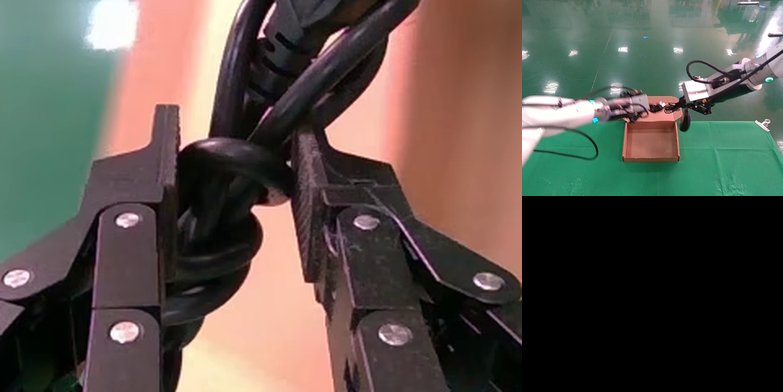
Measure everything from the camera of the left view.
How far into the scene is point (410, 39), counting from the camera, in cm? 33.4 centimetres
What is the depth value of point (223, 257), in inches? 6.6 inches
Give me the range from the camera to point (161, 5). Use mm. 424 millimetres
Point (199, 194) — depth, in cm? 16.3 centimetres
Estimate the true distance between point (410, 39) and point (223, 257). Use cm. 20.4 centimetres
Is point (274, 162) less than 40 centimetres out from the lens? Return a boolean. true
